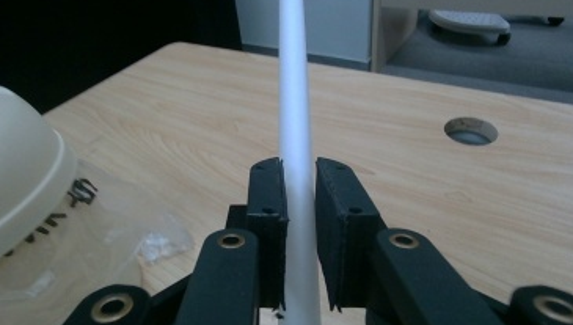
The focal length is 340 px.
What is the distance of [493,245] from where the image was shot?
25.9cm

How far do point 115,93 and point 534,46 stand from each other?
1872mm

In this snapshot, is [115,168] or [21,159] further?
[115,168]

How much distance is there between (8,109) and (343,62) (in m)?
1.63

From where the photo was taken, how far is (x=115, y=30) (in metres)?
1.45

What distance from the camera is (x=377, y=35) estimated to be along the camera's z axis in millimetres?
1516

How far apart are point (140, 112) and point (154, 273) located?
278 mm

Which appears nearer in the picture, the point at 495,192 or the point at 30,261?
the point at 30,261

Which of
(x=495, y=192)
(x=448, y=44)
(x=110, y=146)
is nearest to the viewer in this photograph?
(x=495, y=192)

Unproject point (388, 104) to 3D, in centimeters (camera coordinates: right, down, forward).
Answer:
(12.2, -6.9, 41.5)

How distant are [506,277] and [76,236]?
27.7 centimetres

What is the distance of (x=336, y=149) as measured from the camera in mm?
363

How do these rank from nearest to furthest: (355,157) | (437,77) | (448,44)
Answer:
1. (355,157)
2. (437,77)
3. (448,44)

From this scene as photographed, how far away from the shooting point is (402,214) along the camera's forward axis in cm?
29.0

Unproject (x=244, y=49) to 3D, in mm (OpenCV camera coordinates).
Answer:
(-237, -627, 1888)

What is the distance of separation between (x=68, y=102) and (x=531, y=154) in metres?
0.62

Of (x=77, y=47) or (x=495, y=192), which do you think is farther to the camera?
(x=77, y=47)

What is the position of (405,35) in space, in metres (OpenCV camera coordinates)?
(0.631, -0.675, 1.842)

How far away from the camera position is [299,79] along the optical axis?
0.11m

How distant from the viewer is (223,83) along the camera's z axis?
50.8 centimetres

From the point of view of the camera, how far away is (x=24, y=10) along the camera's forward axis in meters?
1.15

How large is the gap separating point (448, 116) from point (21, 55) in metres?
1.42

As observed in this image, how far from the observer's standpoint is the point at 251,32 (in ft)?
5.88
